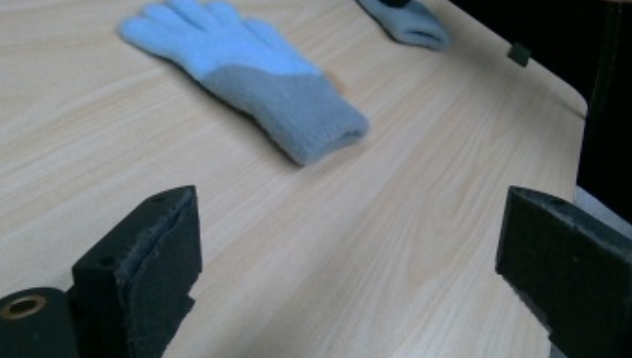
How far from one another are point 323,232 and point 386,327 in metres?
0.045

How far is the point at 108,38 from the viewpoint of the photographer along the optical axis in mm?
196

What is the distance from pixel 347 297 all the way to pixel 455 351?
1.90 inches

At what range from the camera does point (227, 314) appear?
13.3cm

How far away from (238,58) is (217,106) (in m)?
0.030

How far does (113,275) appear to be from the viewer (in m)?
0.060

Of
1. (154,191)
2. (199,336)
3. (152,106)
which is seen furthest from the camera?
(152,106)

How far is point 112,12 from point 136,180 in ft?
0.369

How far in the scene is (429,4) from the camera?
0.407m

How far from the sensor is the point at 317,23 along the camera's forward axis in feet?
0.950

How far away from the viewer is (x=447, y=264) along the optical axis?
0.612 feet

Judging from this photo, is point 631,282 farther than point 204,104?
No

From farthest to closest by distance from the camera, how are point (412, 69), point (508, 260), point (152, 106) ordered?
point (412, 69) → point (152, 106) → point (508, 260)

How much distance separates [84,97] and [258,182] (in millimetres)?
81

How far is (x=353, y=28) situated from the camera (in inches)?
12.03

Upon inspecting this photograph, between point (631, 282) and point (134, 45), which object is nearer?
point (631, 282)

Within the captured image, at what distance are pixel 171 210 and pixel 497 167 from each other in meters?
0.230

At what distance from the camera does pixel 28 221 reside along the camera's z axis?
0.420ft

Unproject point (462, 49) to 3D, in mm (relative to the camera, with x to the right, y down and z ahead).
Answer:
(133, -118, 364)

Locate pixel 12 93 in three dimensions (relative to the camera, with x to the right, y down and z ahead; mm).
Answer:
(-119, -34, 156)

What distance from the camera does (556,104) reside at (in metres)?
0.367

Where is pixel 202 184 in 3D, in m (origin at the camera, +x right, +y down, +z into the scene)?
(-0.046, 0.002, 0.163)

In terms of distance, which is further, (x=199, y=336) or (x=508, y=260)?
(x=199, y=336)
